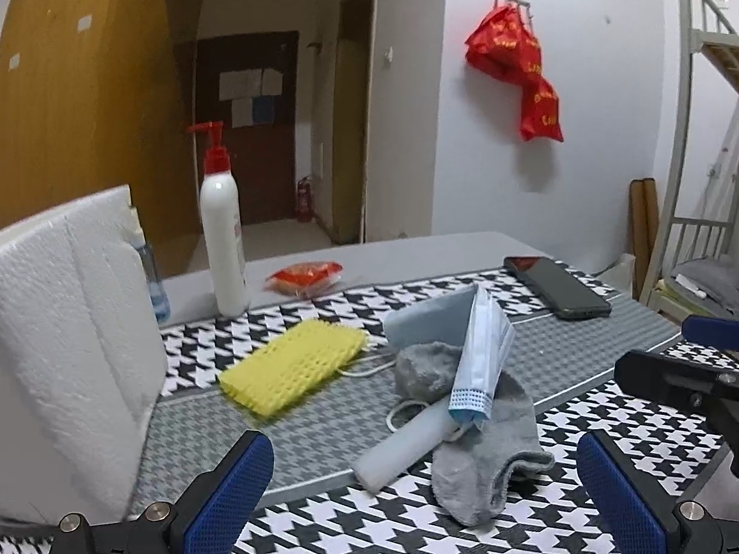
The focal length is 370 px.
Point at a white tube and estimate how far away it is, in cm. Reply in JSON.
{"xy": [385, 461], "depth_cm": 19.6}
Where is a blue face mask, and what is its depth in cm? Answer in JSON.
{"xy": [485, 331], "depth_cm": 22.4}
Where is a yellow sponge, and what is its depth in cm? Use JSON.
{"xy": [289, 366], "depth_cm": 25.9}
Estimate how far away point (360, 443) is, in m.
0.222
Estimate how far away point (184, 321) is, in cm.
33.6
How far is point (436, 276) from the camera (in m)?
0.461
